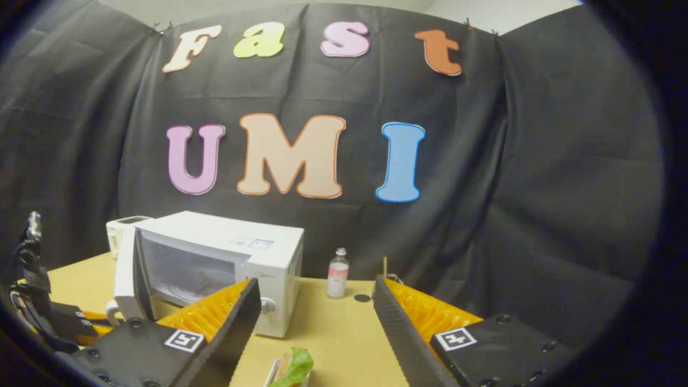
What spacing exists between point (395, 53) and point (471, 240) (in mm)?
926

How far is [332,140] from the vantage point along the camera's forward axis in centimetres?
79.9

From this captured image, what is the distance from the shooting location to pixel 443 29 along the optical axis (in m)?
0.732

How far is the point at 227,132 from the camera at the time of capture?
76.2 cm

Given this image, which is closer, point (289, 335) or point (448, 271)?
point (289, 335)

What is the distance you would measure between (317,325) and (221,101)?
37.15 inches

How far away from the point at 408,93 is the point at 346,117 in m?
0.268

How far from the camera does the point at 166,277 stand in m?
0.495

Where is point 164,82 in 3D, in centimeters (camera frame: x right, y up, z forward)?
(-81.5, 57.8, 70.9)

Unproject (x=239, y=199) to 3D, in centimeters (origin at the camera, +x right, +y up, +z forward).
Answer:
(-38.2, -2.9, 79.1)

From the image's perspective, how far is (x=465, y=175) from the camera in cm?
81.9

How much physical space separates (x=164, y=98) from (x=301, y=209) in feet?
2.783

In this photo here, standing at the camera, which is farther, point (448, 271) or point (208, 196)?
point (448, 271)

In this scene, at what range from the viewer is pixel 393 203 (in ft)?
2.751

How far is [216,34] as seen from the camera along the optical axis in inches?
28.08

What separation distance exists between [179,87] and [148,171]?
450 millimetres

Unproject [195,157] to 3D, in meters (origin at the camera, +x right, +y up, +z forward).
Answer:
(-0.572, 0.155, 0.759)

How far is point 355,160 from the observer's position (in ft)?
2.661

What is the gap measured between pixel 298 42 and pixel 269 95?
0.299 m

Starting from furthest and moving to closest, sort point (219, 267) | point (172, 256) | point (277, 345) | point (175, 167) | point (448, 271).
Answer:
1. point (448, 271)
2. point (175, 167)
3. point (219, 267)
4. point (172, 256)
5. point (277, 345)

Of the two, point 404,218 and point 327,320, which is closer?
point 327,320

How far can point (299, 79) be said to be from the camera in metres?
0.770

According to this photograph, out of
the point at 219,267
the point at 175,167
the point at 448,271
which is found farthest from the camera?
the point at 448,271
